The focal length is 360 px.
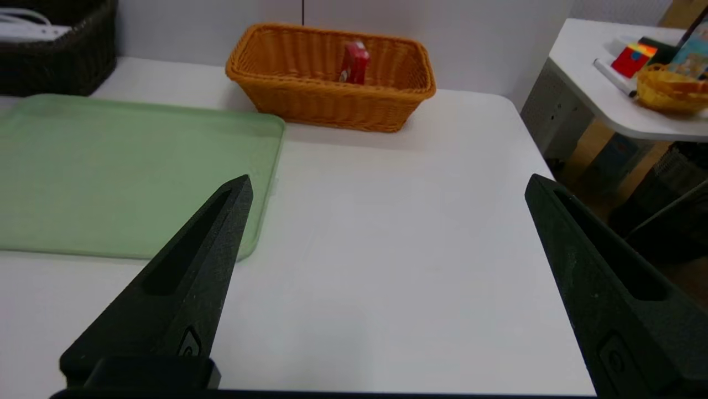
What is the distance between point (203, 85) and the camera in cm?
59.1

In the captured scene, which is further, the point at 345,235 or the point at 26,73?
the point at 26,73

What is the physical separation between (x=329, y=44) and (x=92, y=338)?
2.021 ft

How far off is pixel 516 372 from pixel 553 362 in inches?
1.60

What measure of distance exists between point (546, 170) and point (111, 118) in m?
0.631

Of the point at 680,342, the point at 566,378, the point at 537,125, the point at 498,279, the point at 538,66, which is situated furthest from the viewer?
the point at 537,125

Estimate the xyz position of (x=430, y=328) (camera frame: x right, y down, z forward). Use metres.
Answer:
(0.070, 0.121, 0.343)

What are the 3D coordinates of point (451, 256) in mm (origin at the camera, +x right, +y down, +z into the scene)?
(106, 62, 403)

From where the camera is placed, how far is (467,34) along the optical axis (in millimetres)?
613

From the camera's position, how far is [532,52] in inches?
25.03

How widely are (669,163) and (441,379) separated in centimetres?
149.4

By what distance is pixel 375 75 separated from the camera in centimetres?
63.5

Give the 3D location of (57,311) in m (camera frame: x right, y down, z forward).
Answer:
(-0.266, 0.098, 0.316)

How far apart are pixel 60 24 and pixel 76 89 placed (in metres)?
0.160

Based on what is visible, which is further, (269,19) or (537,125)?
(537,125)

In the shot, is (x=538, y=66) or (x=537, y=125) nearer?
(x=538, y=66)

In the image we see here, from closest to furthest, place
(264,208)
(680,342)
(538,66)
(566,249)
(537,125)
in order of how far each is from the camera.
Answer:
(680,342)
(566,249)
(264,208)
(538,66)
(537,125)

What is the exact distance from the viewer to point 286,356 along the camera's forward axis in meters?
0.312

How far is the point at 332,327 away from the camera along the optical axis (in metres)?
0.333

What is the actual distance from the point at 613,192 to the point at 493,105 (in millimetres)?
1401

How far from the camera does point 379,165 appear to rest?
49.5cm

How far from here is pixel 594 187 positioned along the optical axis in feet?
5.512

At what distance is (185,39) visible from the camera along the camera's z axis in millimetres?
623
